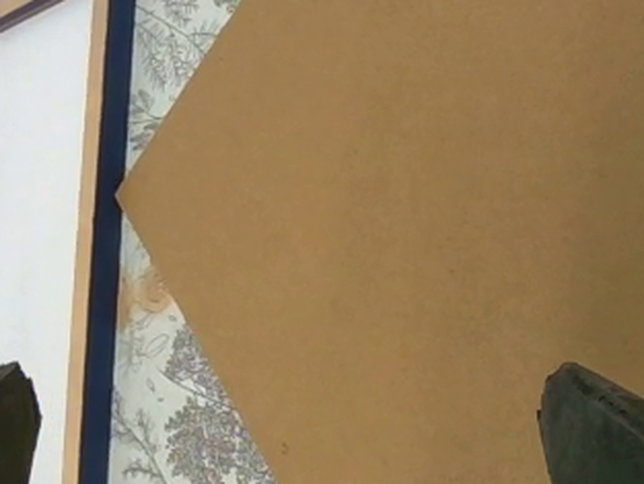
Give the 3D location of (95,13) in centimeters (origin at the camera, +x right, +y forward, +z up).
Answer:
(-13.1, 51.2, 13.1)

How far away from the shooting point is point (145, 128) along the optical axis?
49.7cm

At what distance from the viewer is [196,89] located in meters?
0.468

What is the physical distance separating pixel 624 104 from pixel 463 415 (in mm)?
126

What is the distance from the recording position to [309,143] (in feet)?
1.342

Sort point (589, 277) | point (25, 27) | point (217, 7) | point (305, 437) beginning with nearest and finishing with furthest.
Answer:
point (589, 277), point (305, 437), point (217, 7), point (25, 27)

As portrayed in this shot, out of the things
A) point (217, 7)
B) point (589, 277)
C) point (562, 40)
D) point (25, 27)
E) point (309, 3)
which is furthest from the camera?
point (25, 27)

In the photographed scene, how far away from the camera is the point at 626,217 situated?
306mm

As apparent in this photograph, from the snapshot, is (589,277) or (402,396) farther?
(402,396)

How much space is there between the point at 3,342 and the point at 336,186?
284 millimetres

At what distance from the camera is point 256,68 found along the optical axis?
17.35 inches

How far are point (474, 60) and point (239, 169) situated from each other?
5.24 inches

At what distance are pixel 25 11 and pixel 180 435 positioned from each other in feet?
1.030

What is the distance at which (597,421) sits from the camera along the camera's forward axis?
123 mm

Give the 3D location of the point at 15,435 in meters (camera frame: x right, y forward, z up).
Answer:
(-0.048, 0.136, -0.030)

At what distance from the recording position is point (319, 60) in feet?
1.355

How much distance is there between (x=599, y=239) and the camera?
31.1cm

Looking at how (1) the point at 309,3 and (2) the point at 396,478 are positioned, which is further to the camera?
(1) the point at 309,3

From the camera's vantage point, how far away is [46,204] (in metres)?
0.550

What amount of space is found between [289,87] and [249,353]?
0.126 m

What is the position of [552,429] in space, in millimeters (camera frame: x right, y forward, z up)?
(37, 145, -30)

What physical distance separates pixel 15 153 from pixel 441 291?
35.1 cm

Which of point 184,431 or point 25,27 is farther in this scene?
point 25,27
